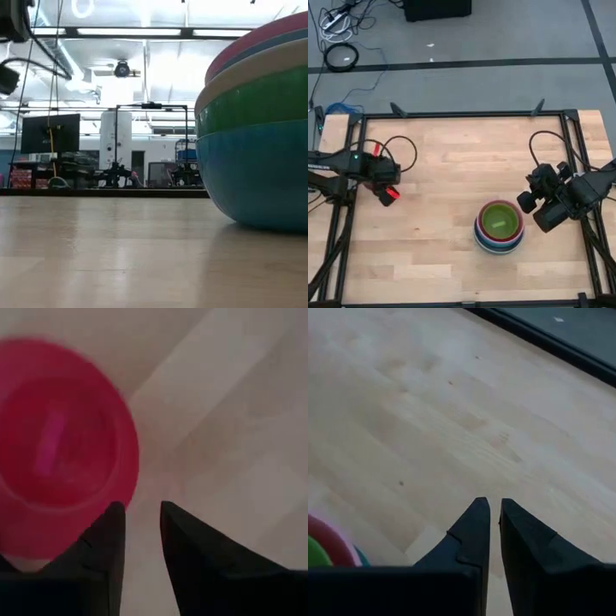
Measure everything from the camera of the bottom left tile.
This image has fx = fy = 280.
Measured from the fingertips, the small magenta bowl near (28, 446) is 0.12 meters away.
